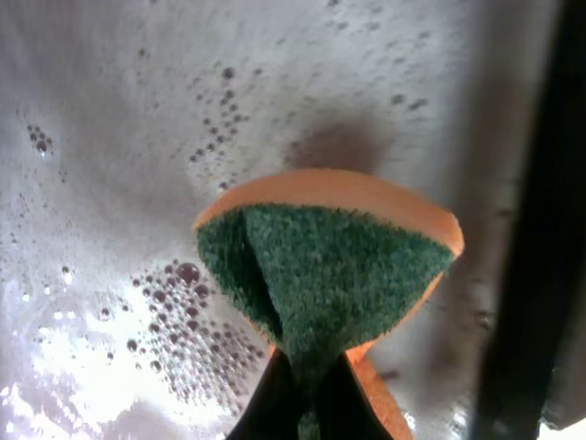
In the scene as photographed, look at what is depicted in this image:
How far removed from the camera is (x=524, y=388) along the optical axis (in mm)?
121

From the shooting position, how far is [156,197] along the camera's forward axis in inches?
4.93

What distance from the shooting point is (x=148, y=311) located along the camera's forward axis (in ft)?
0.432

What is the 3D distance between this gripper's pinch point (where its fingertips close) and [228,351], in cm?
4.4

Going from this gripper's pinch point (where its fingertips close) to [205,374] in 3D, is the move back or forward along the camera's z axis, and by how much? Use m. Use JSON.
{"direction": "forward", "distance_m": 0.038}

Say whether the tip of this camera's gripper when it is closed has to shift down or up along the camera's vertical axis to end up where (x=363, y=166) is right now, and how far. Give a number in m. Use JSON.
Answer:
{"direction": "up", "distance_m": 0.049}

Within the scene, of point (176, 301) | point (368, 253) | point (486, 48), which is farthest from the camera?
point (176, 301)

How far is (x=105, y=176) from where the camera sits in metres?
0.126

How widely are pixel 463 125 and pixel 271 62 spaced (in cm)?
5.7

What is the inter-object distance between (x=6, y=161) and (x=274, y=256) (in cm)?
10.2

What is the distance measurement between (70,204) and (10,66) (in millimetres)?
45

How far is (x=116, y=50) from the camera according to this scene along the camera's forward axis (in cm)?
11.9

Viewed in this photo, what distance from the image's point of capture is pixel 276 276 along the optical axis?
0.083m

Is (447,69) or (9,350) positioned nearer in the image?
(447,69)

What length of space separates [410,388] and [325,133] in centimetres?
8.4

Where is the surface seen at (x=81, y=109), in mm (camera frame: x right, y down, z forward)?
(-64, -34, 124)

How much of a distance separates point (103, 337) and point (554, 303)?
5.73 inches

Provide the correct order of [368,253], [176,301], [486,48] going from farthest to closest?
[176,301] > [486,48] > [368,253]

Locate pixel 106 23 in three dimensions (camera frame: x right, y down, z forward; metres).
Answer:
(-0.054, -0.057, 0.118)

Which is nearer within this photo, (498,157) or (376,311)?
(376,311)

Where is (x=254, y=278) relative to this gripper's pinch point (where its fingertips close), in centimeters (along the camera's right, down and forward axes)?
(-1.3, -2.1, -0.7)

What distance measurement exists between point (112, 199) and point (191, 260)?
31 millimetres

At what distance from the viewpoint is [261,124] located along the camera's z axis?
0.117 m

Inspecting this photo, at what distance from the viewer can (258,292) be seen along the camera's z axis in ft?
0.289

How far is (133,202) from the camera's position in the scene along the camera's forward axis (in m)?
0.127

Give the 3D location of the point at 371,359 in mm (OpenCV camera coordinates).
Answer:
(25, 44, 124)

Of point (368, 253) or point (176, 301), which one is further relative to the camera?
point (176, 301)
